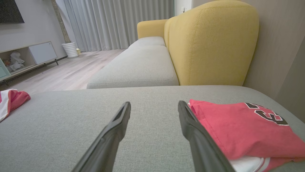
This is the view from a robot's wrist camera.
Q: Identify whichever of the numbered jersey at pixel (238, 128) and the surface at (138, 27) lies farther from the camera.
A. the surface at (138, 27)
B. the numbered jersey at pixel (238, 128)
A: A. the surface at (138, 27)
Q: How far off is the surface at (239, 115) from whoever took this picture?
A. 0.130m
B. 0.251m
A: B. 0.251m
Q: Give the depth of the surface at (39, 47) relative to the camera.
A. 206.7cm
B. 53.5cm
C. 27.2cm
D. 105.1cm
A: A. 206.7cm
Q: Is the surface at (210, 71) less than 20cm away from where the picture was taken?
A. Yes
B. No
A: B. No
